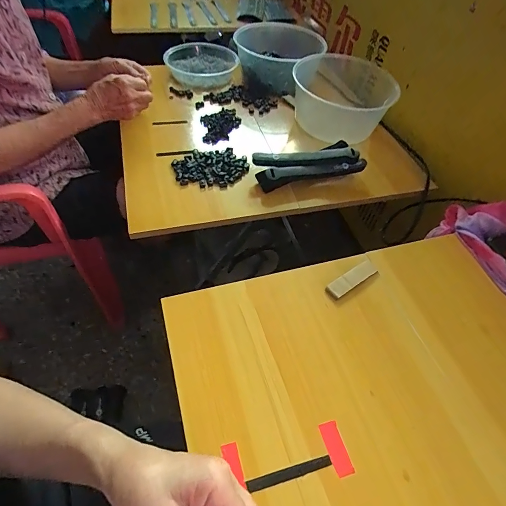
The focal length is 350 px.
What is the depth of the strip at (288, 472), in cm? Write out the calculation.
Opposite edges: (247, 488), (330, 460)
Physical size ~ 8.4 cm
Size in pixels = sqrt((330 - 247)**2 + (488 - 460)**2) = 88 px
Distance = focal length * physical size / size in pixels = 350 * 8.4 / 88 = 33.4 cm
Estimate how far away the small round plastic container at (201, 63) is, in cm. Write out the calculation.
Opposite edges: (163, 59), (239, 63)
Physical size ~ 20.3 cm
Size in pixels = sqrt((239 - 163)**2 + (63 - 59)**2) = 76 px
Distance = focal length * physical size / size in pixels = 350 * 20.3 / 76 = 93.5 cm
